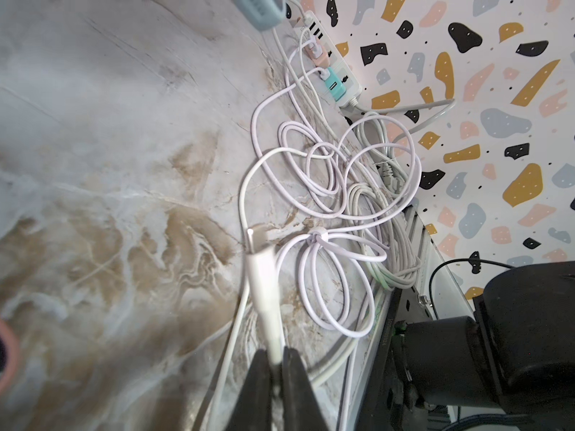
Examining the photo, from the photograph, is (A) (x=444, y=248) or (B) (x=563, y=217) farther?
(A) (x=444, y=248)

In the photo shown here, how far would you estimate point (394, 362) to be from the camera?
209mm

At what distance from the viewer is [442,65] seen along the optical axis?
0.40 m

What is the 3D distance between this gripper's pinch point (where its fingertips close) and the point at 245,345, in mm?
46

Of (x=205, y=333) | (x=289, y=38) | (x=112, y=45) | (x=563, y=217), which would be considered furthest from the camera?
(x=563, y=217)

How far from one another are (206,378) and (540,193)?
0.53 metres

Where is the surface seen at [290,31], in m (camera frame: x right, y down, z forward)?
(0.003, -0.263, 0.380)

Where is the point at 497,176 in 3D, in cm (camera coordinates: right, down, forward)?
(34.4, -5.9, 41.3)

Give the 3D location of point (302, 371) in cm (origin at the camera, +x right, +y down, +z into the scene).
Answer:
(0.5, 4.8, 7.7)

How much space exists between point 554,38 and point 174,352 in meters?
0.54

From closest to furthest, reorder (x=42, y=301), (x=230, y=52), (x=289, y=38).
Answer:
(x=42, y=301)
(x=230, y=52)
(x=289, y=38)

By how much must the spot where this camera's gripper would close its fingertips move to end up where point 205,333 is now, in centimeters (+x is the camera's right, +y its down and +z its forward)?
(-3.8, 0.2, 2.6)

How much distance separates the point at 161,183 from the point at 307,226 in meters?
0.12

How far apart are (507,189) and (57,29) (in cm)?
56.2

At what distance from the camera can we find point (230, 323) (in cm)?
13.1

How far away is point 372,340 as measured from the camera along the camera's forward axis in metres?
0.22

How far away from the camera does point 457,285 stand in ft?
1.60

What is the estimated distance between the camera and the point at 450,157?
43.5cm

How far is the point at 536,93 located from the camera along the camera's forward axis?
36.5cm

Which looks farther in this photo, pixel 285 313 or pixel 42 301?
pixel 285 313

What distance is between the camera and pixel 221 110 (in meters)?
0.19

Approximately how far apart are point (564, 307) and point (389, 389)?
0.12 m

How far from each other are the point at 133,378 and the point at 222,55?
24.3 cm

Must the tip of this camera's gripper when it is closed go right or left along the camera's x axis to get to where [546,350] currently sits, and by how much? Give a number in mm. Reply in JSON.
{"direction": "right", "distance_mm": 151}

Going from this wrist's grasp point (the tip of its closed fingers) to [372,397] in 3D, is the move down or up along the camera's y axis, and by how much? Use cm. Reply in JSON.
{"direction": "down", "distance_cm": 7.3}

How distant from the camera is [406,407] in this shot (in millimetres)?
193
